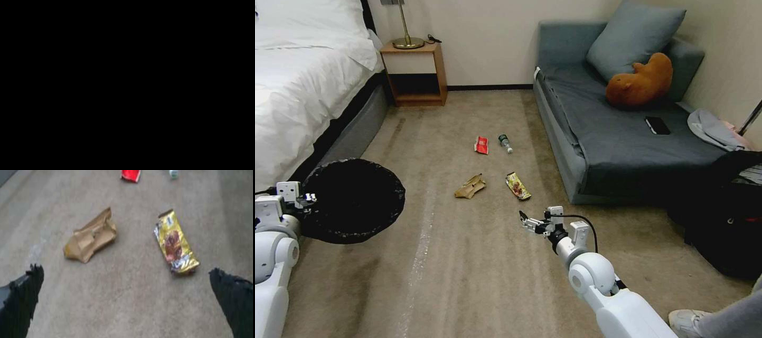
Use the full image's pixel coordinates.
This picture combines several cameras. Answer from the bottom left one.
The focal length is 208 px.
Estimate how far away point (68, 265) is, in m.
0.653
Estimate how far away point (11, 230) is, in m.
0.861
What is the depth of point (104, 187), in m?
0.907
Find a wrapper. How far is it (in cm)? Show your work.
Location: (175, 243)
Edges: (161, 250), (186, 238)
Size in the image = sqrt((186 - 161)^2 + (250 - 238)^2) = 28 px
Physical size: about 7.6 cm
Distance from the camera = focal length * physical size / size in the image = 208 * 7.6 / 28 = 56.5 cm
